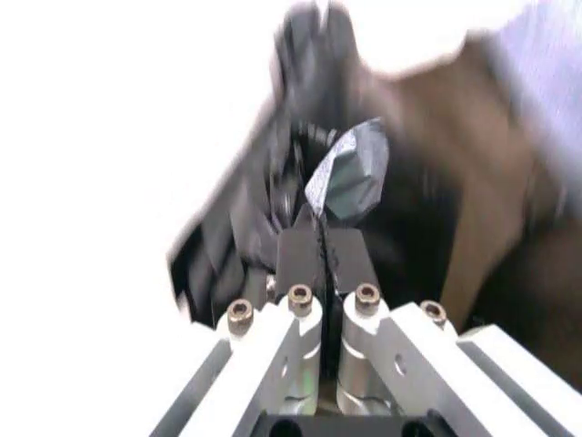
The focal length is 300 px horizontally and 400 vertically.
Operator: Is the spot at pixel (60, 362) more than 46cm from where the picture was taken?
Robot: no
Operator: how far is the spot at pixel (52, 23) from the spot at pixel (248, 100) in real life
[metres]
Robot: around 0.146m
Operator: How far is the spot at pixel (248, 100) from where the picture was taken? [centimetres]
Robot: around 27.8cm
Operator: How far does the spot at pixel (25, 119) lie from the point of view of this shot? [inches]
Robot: around 7.5in
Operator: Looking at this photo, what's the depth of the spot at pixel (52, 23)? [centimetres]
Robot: around 19.1cm
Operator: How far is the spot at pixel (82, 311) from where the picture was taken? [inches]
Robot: around 9.1in
